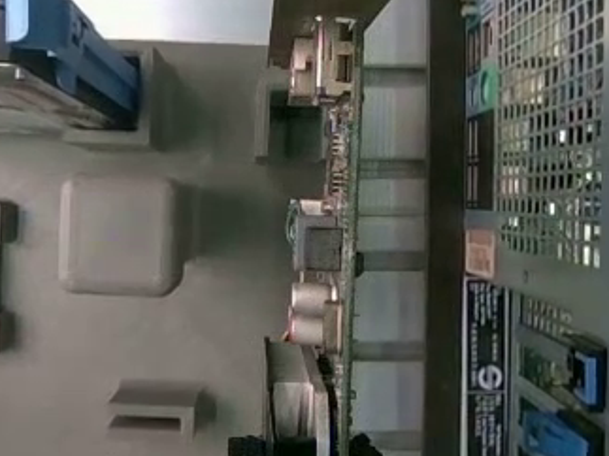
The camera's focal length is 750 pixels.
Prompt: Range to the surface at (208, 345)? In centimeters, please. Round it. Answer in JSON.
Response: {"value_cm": 32}

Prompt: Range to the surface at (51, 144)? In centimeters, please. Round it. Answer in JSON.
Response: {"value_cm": 31}

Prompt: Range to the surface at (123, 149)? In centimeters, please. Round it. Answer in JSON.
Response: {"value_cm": 30}

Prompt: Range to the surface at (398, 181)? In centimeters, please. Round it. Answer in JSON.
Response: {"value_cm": 32}

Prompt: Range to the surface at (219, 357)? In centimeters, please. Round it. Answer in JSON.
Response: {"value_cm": 32}

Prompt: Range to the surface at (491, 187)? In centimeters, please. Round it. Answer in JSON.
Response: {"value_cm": 28}

